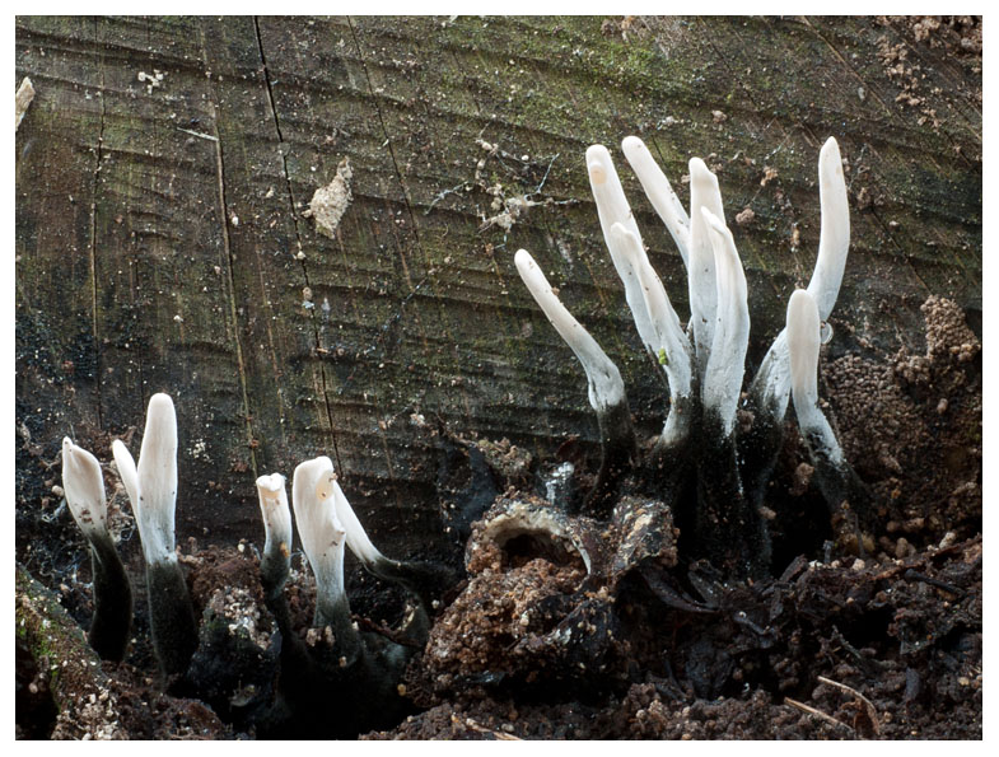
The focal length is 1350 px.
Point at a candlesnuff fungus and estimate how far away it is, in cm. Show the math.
Location: (706, 361)
Edge pixels: (638, 140), (745, 575)
Size in the image = √((745 − 638)² + (575 − 140)²) = 448 px
Actual size ≈ 4.8 cm
Distance = focal length × actual size ÷ size in the image = 1350 × 4.8 ÷ 448 = 14.5 cm
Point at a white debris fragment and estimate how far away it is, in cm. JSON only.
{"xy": [332, 200], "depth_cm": 15.8}
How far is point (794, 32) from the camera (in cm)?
16.8
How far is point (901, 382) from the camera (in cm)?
15.9
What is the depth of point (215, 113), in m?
0.16
